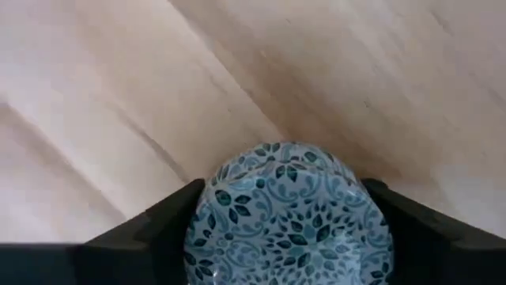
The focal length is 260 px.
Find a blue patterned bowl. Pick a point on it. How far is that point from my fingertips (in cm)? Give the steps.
Where the fingertips would meet: at (279, 188), depth ≈ 10.9 cm
Blue patterned bowl: at (288, 210), depth ≈ 7.2 cm
Ahead = object depth - fingertip depth = 7.2 - 10.9 = -3.7 cm
Right of the fingertips ≈ -0.1 cm
Down from the fingertips ≈ 0.0 cm
Total distance = sqrt(ahead^2 + right^2 + down^2) = sqrt((-3.7)^2 + (-0.1)^2 + 0.0^2) = 3.7 cm
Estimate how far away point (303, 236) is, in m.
0.074
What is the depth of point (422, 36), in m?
0.087
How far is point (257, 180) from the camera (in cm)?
7.2
